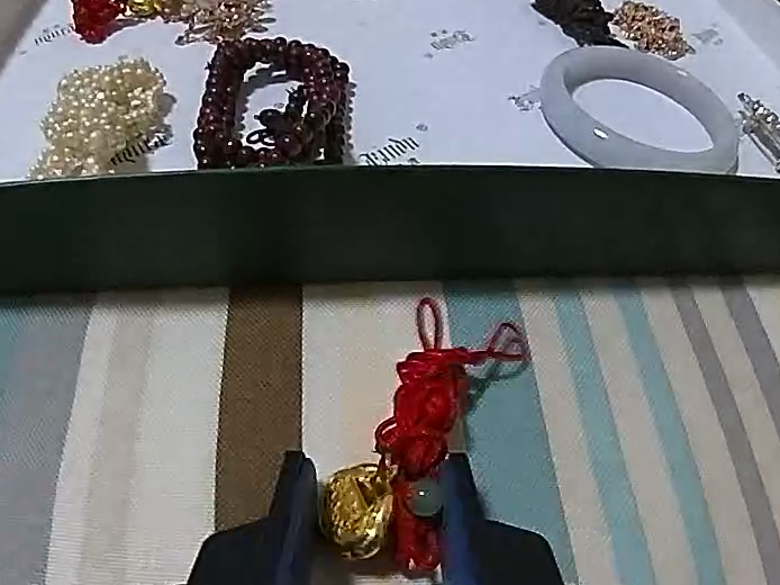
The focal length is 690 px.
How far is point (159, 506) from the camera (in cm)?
12.6
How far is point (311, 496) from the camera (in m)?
0.116
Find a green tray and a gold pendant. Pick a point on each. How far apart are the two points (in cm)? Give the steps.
Green tray: pixel (400, 244), depth ≈ 15.4 cm
Gold pendant: pixel (360, 514), depth ≈ 12.1 cm
Difference in the image plane ≈ 5.2 cm
Depth difference = 15.4 - 12.1 = 3.3 cm
Straight-line distance = √(difference in the image plane² + depth difference²) = √(5.2² + 3.3²) = 6.2 cm
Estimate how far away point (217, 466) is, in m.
0.133
